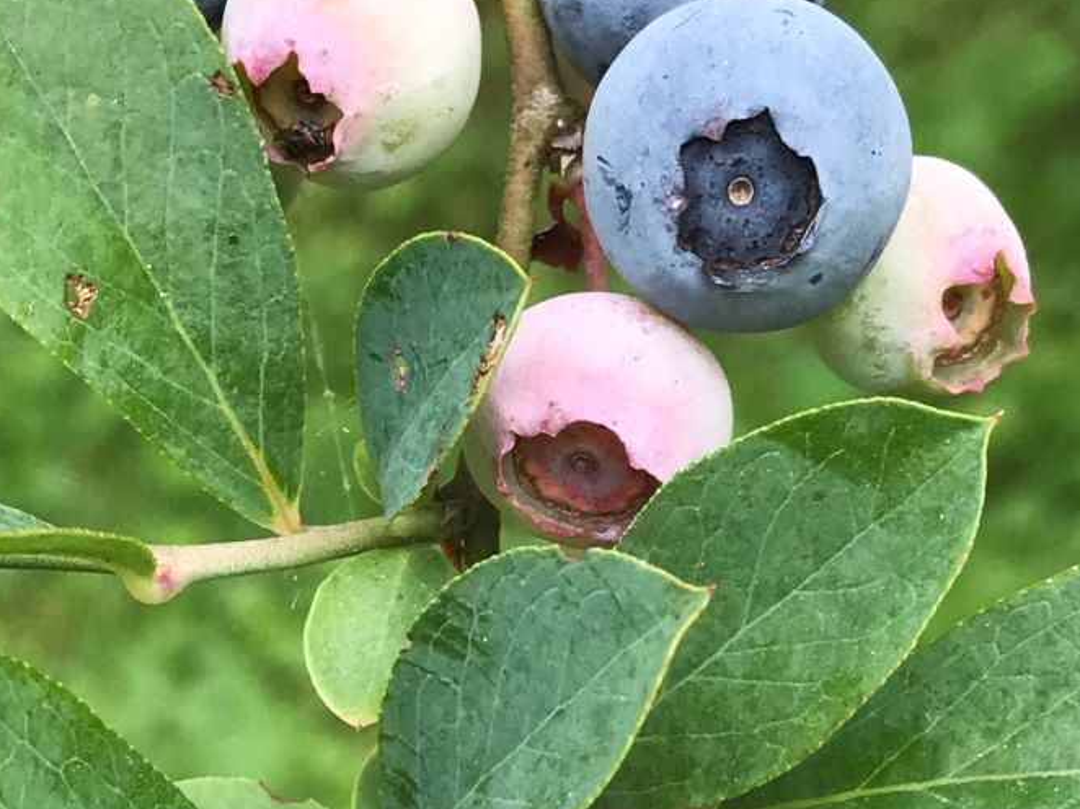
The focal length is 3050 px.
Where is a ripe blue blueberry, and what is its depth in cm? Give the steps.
Location: (746, 163)
Endpoints: (702, 328), (793, 2)
Size in the image = √((793 − 702)² + (328 − 2)²) = 338 px
Actual size ≈ 1.6 cm
Depth = focal length × actual size ÷ size in the image = 3050 × 1.6 ÷ 338 = 14.4 cm
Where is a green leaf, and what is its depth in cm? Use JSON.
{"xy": [93, 167], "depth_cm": 15.0}
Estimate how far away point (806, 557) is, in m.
0.14
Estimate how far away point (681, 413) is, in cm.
14.8
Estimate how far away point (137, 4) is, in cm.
14.7
